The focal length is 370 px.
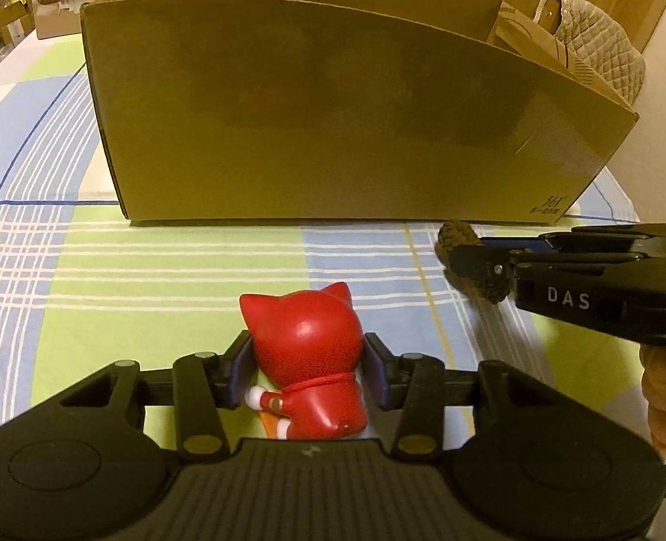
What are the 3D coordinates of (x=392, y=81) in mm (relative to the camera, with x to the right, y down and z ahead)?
(26, -80, 140)

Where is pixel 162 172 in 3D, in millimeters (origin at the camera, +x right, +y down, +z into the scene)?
(-83, -47, 161)

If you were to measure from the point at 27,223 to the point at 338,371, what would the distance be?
0.21 meters

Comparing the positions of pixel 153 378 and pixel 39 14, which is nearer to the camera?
pixel 153 378

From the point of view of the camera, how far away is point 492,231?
10.12 inches

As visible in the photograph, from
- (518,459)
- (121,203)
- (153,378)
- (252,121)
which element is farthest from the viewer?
(121,203)

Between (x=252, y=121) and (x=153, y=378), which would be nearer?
(x=153, y=378)

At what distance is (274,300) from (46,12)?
1.523ft

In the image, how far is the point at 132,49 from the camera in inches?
4.06

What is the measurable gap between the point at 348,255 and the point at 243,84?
11.6 cm

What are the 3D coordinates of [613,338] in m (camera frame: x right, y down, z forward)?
(0.229, 0.058, 0.229)

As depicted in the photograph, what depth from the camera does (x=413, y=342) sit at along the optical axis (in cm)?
19.2

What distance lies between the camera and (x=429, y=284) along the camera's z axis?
0.711 ft

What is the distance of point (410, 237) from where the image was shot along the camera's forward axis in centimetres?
23.4

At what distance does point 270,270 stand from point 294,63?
0.359 ft

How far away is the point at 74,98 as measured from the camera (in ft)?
0.77

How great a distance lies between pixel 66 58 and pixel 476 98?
15.78 inches

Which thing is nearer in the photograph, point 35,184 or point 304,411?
point 304,411

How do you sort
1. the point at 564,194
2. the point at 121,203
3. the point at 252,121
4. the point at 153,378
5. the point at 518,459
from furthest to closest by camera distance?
the point at 564,194 > the point at 121,203 > the point at 252,121 > the point at 153,378 > the point at 518,459

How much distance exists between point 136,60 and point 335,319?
0.12m

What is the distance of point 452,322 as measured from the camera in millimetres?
205

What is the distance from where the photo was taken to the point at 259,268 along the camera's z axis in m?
0.20

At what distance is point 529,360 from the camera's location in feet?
0.66
